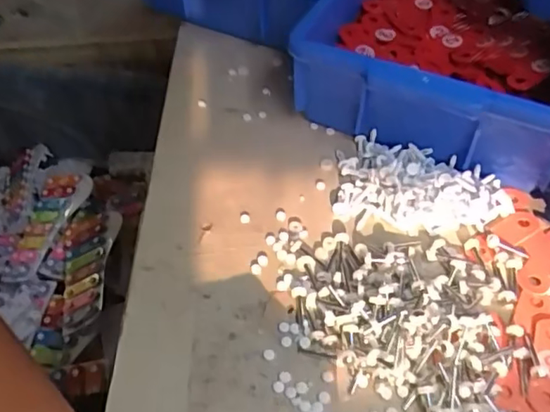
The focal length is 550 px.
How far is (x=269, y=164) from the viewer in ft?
1.641

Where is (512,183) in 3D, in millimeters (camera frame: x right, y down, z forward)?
(202, -19, 472)

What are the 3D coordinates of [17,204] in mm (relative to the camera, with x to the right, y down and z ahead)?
(-486, -4, 1038)

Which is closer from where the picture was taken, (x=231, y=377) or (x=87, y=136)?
(x=231, y=377)

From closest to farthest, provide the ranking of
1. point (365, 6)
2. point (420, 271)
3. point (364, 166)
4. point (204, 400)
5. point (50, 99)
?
point (204, 400) < point (420, 271) < point (364, 166) < point (365, 6) < point (50, 99)

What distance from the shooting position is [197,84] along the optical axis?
0.561 m

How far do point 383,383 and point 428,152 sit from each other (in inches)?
8.22

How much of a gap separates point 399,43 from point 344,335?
0.283m

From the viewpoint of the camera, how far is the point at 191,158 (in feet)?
1.650

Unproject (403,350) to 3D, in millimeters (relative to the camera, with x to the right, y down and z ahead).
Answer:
(87, 97, 382)

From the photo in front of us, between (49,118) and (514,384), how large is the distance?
90.5 centimetres

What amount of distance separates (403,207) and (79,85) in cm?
69.0

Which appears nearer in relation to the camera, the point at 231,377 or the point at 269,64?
the point at 231,377

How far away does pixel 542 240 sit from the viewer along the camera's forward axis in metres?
0.441

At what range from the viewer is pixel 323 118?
507mm

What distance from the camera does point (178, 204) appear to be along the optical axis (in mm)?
470

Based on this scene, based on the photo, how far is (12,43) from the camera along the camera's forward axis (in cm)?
106.3

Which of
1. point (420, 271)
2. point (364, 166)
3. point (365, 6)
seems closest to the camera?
point (420, 271)

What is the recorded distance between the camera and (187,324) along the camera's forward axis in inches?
15.70

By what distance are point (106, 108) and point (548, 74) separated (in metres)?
0.715

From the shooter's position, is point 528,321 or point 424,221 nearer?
point 528,321

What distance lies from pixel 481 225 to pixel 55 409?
33.4 centimetres

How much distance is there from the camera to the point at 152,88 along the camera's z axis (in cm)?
93.7
